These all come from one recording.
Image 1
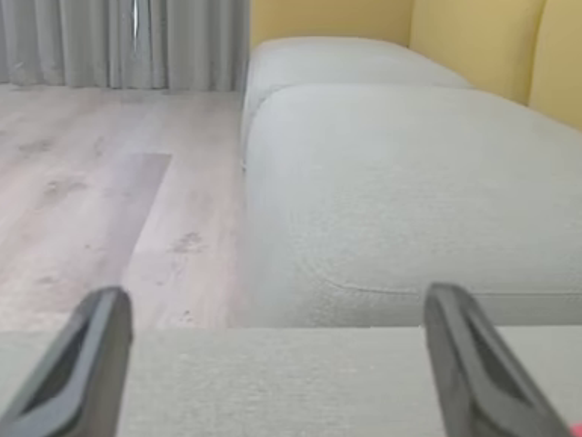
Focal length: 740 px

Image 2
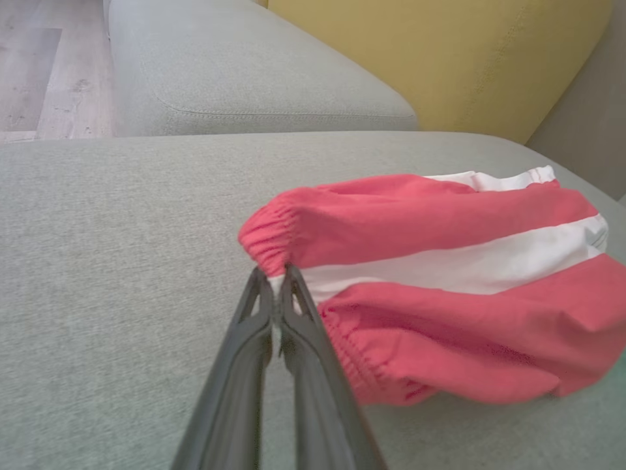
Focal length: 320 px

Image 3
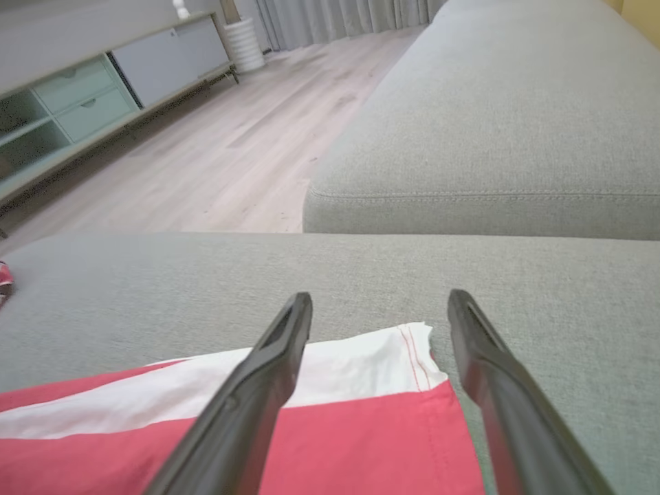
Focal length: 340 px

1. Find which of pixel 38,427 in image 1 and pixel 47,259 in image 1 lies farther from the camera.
pixel 47,259 in image 1
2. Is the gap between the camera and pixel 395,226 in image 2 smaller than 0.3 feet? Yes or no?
no
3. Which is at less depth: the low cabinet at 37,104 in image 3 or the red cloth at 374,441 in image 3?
the red cloth
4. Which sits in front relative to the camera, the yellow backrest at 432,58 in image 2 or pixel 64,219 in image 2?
pixel 64,219 in image 2
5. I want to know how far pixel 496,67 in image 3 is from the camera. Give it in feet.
~1.8 feet
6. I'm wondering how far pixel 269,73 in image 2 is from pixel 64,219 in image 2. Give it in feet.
~1.6 feet
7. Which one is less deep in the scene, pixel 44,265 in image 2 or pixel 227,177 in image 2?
pixel 44,265 in image 2
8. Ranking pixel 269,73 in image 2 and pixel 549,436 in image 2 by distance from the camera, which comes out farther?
pixel 269,73 in image 2
